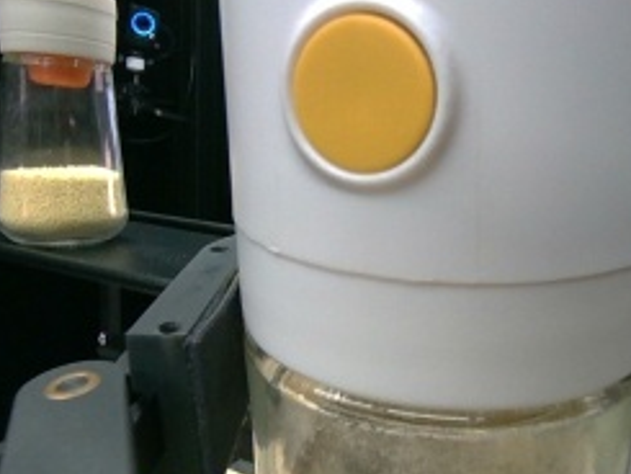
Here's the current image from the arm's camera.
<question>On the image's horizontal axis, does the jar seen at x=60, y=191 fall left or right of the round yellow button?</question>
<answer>Left.</answer>
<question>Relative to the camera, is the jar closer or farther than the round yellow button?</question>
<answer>Farther.</answer>
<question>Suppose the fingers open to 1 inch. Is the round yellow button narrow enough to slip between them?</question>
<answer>Yes.</answer>
